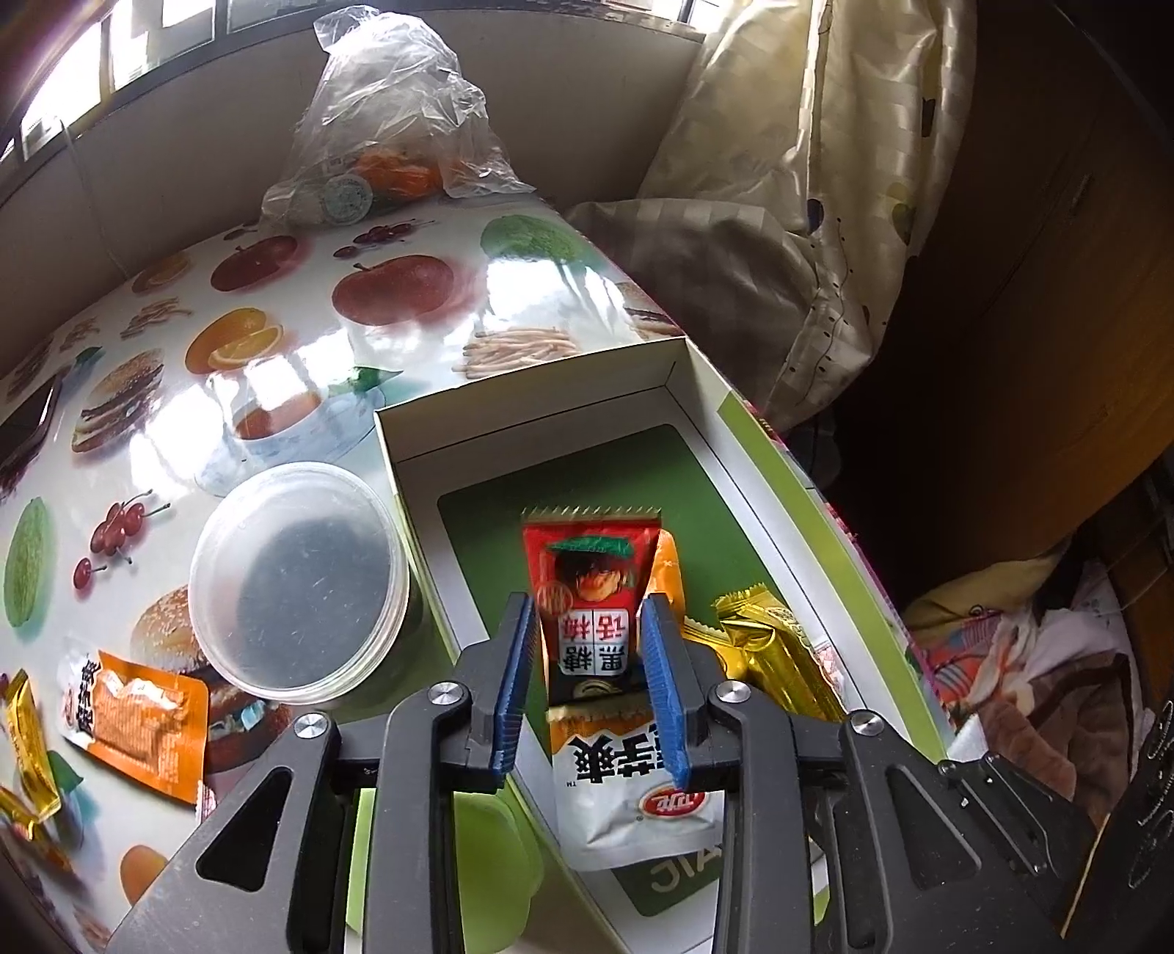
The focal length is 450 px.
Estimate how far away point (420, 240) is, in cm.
28.8
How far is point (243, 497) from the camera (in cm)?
10.7
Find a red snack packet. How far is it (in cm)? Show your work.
Location: (588, 561)
Edges: (591, 509), (591, 696)
Span in pixels = 696 - 509 = 187 px
Physical span ~ 5.7 cm
Distance = focal length * physical span / span in pixels = 450 * 5.7 / 187 = 13.7 cm
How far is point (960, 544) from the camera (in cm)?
61.2
